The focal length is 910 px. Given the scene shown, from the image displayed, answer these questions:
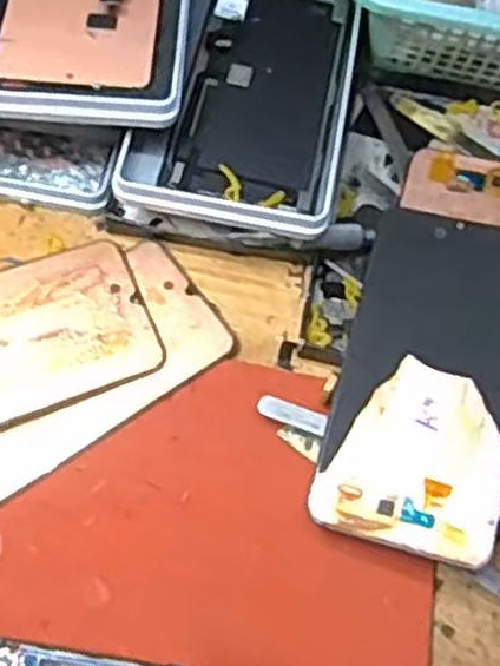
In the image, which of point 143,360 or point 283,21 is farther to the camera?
point 283,21

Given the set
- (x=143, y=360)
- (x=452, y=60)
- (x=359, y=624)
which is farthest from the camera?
(x=452, y=60)

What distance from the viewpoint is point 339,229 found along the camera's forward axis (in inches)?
16.32

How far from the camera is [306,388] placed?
39.7 centimetres

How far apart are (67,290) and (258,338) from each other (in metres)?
0.09

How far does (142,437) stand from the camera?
1.278 ft

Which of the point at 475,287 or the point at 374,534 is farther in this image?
the point at 475,287

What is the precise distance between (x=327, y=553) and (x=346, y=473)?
3.3cm

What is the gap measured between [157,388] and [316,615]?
11.2cm

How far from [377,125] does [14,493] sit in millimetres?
256

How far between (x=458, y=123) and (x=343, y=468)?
202mm

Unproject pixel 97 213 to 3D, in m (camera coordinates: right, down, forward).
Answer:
(-0.074, -0.058, 0.433)

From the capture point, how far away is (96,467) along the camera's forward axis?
0.38 meters

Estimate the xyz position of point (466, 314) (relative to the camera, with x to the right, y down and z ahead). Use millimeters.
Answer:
(93, -9, 401)

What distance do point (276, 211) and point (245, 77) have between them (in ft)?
0.26

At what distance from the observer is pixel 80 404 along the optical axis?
391 mm

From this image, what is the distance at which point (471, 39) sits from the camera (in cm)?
44.0

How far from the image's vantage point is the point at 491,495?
14.46 inches

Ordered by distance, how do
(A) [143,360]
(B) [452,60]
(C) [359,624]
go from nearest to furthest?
(C) [359,624] → (A) [143,360] → (B) [452,60]

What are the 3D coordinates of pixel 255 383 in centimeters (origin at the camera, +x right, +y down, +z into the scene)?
(0.2, 2.2, 40.0)

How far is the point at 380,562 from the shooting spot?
1.232 ft

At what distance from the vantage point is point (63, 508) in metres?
0.38

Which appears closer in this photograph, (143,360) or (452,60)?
(143,360)
